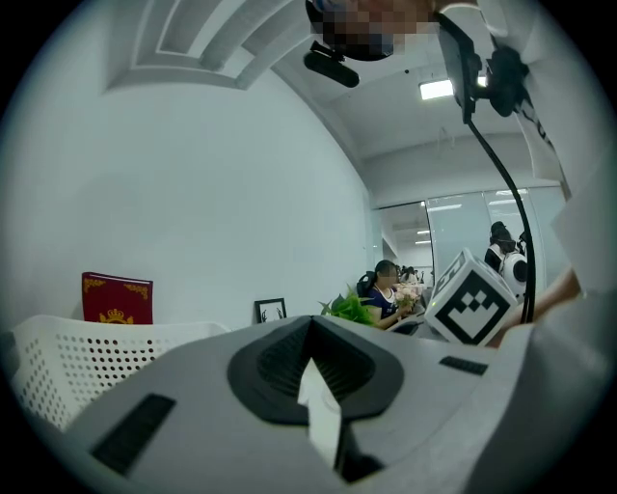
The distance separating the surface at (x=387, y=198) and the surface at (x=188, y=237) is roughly 249.9 centimetres.
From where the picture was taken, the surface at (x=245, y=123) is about 51.4 centimetres away.
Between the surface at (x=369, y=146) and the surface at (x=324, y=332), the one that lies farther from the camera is the surface at (x=369, y=146).
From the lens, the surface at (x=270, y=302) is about 58.8 centimetres away.
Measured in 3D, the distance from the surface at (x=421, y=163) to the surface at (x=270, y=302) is 281.0 centimetres.
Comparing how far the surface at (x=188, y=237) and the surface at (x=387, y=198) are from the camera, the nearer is the surface at (x=188, y=237).
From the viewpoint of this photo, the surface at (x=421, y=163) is 180.5 centimetres away.
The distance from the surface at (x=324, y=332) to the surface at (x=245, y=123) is 79.9 centimetres.
